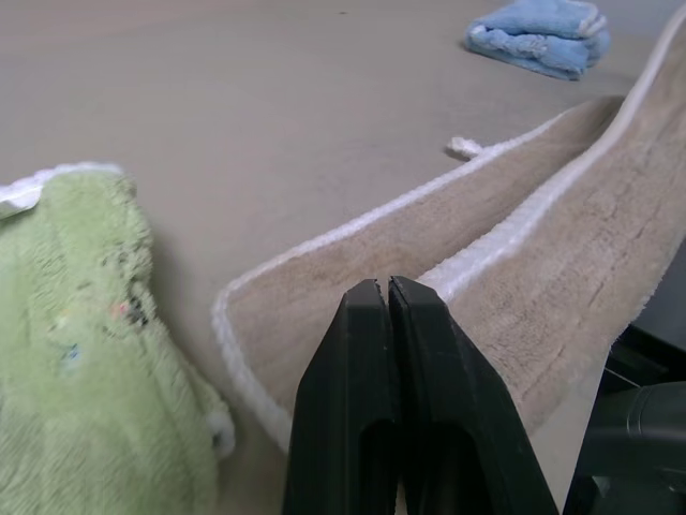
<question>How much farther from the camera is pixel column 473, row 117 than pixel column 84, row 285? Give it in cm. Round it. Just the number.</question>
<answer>24</answer>
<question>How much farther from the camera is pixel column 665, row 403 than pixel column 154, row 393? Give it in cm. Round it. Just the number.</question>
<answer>29</answer>
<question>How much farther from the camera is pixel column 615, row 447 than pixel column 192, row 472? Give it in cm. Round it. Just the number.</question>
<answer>32</answer>
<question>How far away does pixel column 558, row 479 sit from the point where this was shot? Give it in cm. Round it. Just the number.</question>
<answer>14</answer>
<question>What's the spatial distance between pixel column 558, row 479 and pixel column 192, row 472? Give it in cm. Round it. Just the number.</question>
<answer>12</answer>
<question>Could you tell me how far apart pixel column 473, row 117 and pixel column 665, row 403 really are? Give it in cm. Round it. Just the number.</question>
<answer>35</answer>
